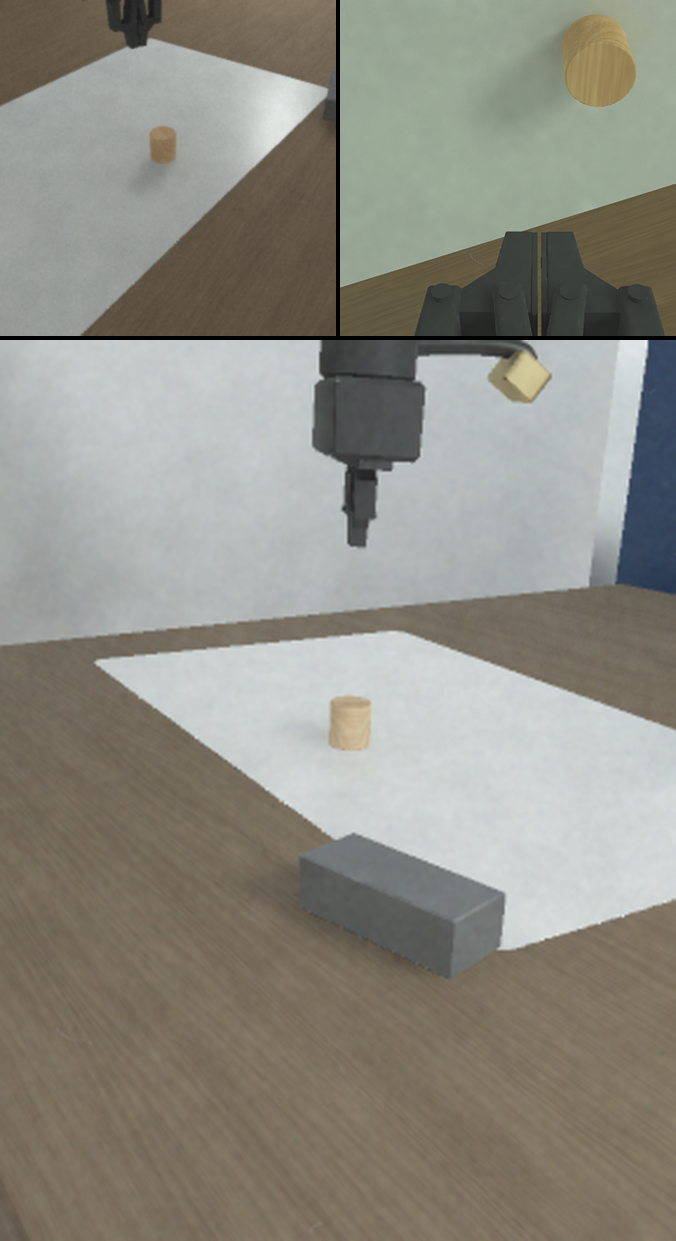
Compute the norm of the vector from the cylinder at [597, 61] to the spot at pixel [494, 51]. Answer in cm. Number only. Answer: 5.9
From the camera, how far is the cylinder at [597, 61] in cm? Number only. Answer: 23.2
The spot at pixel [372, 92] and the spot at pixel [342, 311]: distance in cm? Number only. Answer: 18.0
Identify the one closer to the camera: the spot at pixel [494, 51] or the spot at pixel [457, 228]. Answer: spot at pixel [494, 51]
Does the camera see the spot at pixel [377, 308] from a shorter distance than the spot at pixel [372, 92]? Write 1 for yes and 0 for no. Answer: 0
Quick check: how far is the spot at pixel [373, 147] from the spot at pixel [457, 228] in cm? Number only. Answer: 7.2
